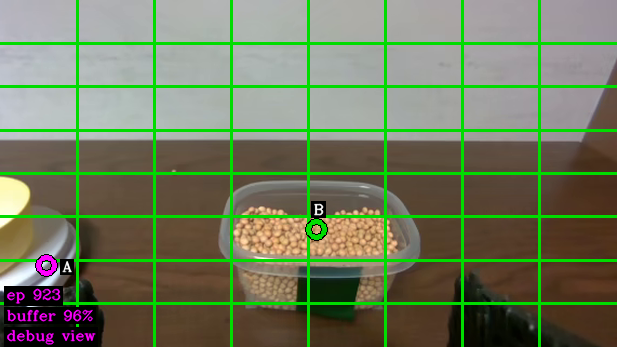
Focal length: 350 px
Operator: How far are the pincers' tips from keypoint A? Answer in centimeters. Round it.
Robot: 27cm
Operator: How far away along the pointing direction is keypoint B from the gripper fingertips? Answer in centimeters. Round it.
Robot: 19cm
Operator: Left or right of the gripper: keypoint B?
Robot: Right
